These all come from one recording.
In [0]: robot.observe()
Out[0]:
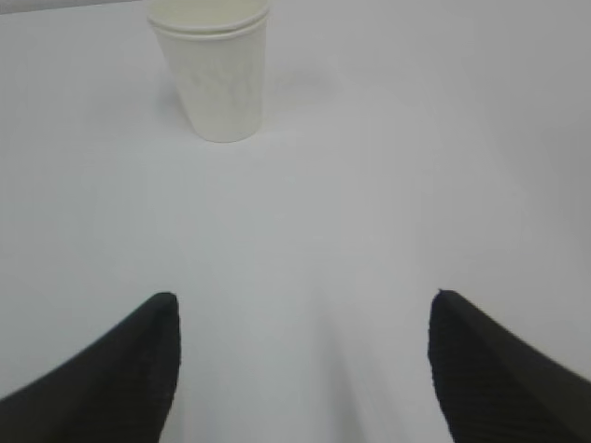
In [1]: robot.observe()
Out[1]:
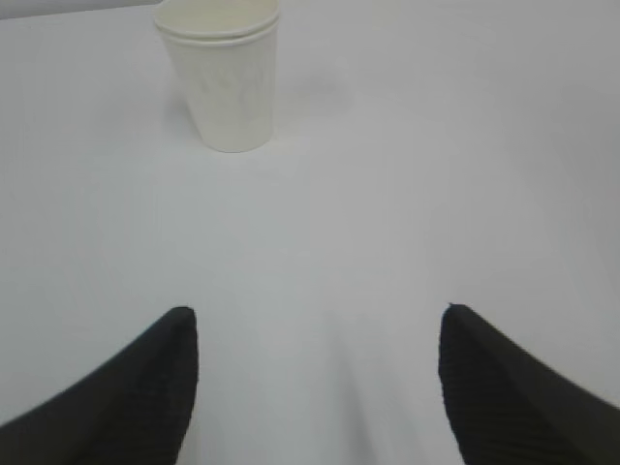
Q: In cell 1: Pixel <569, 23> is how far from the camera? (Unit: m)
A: 0.458 m
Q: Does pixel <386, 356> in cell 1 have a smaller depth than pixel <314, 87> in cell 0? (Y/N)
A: Y
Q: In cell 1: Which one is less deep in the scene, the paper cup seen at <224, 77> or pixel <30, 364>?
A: pixel <30, 364>
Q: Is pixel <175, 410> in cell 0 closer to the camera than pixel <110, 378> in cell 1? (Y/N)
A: N
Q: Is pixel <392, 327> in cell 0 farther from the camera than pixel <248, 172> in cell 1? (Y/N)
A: N
